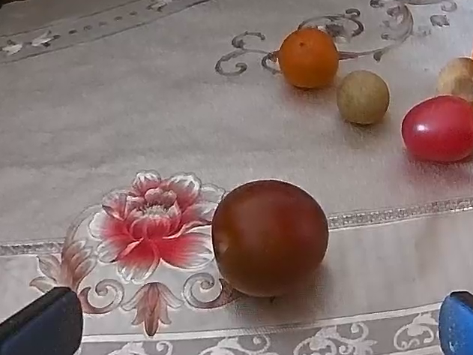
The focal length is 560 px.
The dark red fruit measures 41 mm across.
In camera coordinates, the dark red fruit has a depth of 189 mm.
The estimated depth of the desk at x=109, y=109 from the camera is 290 mm.
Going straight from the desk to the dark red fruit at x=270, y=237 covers 143 mm.
